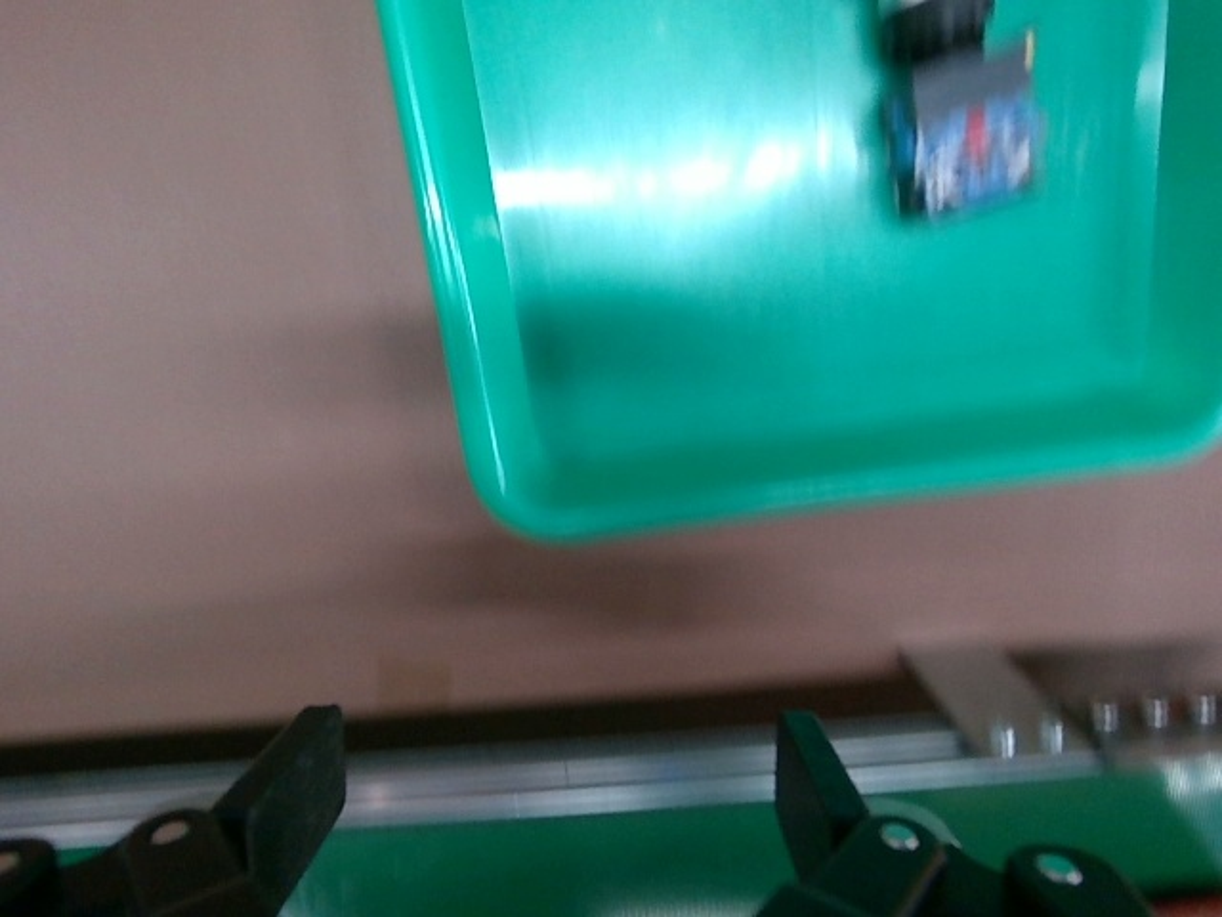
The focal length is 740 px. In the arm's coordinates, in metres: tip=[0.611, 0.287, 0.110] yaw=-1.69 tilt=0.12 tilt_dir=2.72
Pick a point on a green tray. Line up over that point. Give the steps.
Green tray: pixel (701, 325)
Going straight down, the gripper lands at: (594, 551)
Offset right in the image: about 0.039 m
Offset up in the image: about 0.082 m
Image right, in the arm's axes = (cos(yaw), sin(yaw)) = (cos(-1.69), sin(-1.69)) = (-0.119, -0.993)
Image up, in the arm's axes = (-sin(yaw), cos(yaw)) = (0.993, -0.119)
Move = offset right * image right + offset up * image up = 0.039 * (-0.119, -0.993) + 0.082 * (0.993, -0.119) = (0.077, -0.048) m
New position = tip + move = (0.611, 0.287) + (0.077, -0.048) = (0.688, 0.239) m
Length of the move = sqrt(0.077^2 + (-0.048)^2) = 0.091 m
Lined up already (within 0.02 m)? 0.091 >= 0.02, so no
